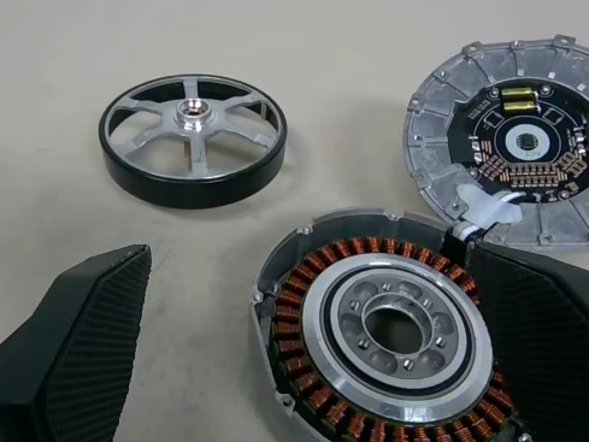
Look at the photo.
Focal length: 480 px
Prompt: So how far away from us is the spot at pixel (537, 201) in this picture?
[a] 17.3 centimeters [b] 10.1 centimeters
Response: a

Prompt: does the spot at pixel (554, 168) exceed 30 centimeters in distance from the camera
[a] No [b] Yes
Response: a

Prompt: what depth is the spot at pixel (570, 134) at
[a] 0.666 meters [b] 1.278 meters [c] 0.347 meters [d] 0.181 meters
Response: d

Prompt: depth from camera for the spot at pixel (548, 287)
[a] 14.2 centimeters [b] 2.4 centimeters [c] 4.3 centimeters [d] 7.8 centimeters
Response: d

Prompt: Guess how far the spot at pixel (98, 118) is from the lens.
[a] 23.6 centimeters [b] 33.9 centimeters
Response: a

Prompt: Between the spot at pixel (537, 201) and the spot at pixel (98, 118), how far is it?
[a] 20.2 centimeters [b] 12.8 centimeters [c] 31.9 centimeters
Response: a

